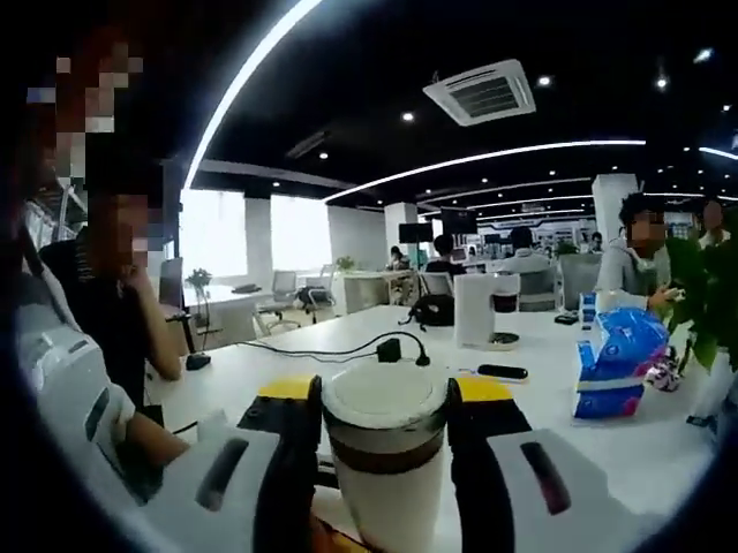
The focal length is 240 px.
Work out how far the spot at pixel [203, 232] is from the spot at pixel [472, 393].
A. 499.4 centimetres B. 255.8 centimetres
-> A
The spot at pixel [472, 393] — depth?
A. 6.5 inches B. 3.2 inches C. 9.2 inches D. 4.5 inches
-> B
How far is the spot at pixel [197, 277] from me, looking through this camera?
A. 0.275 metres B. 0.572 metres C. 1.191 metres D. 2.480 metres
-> D
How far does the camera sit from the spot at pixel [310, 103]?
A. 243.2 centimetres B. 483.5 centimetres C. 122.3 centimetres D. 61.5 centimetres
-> A
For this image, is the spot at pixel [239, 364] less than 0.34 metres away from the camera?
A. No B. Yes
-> A
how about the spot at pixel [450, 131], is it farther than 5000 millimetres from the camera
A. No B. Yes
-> A
